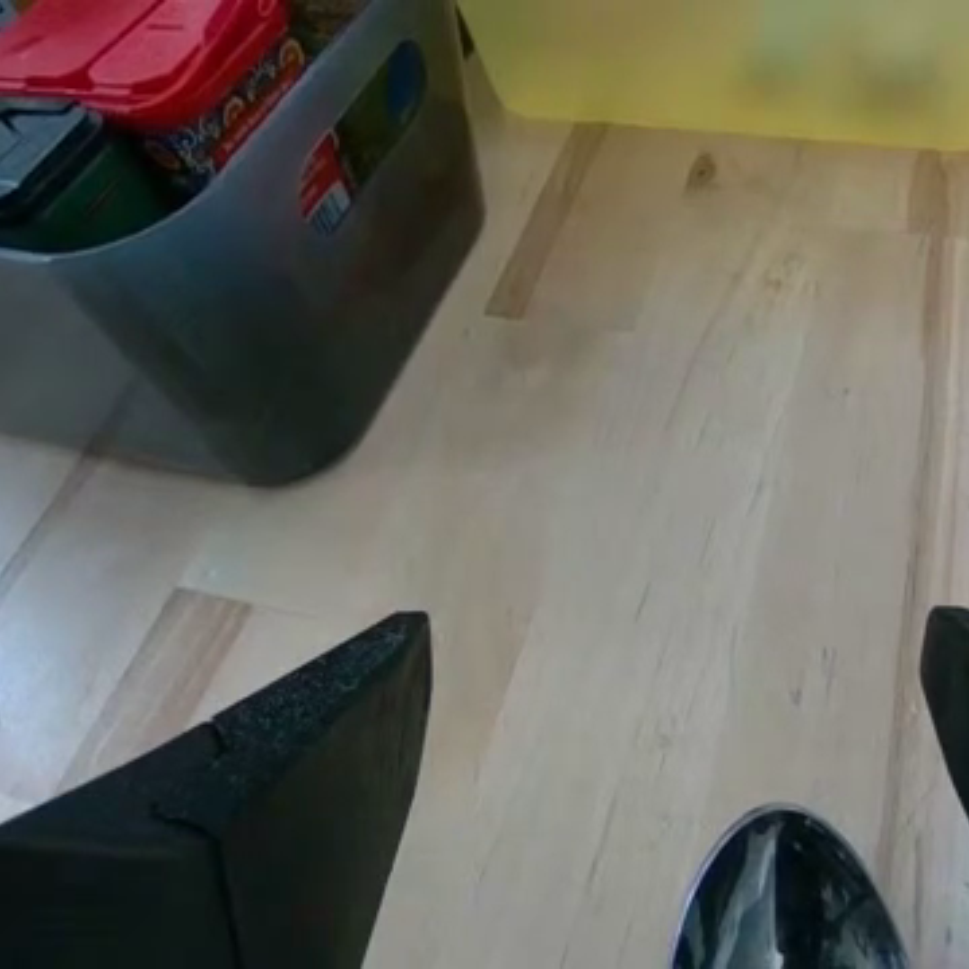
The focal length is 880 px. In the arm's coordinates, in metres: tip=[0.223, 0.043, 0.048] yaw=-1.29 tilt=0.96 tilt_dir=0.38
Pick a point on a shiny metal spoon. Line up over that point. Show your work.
Shiny metal spoon: pixel (787, 911)
Where the gripper would land: (706, 790)
Error right in the image ≈ 0.012 m
Error up in the image ≈ -0.024 m
Image right, in the arm's axes = (cos(yaw), sin(yaw)) = (cos(-1.29), sin(-1.29)) = (0.277, -0.961)
Image up, in the arm's axes = (-sin(yaw), cos(yaw)) = (0.961, 0.277)
Move = error right * image right + error up * image up = 0.012 * (0.277, -0.961) + (-0.024) * (0.961, 0.277) = (-0.020, -0.018) m
Target = tip + move = (0.223, 0.043) + (-0.020, -0.018) = (0.203, 0.025) m
Distance to move = sqrt((-0.020)^2 + (-0.018)^2) = 0.027 m
Already lined up (within 0.02 m)? 0.027 >= 0.02, so no
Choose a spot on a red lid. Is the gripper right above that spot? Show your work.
Red lid: pixel (146, 57)
Where the gripper would land: (706, 790)
Error right in the image ≈ -0.098 m
Error up in the image ≈ 0.125 m
Image right, in the arm's axes = (cos(yaw), sin(yaw)) = (cos(-1.29), sin(-1.29)) = (0.277, -0.961)
Image up, in the arm's axes = (-sin(yaw), cos(yaw)) = (0.961, 0.277)
Move = error right * image right + error up * image up = -0.098 * (0.277, -0.961) + 0.125 * (0.961, 0.277) = (0.093, 0.129) m
Target = tip + move = (0.223, 0.043) + (0.093, 0.129) = (0.316, 0.172) m
Distance to move = sqrt(0.093^2 + 0.129^2) = 0.159 m
Lined up (within 0.02 m)? 0.159 >= 0.02, so no
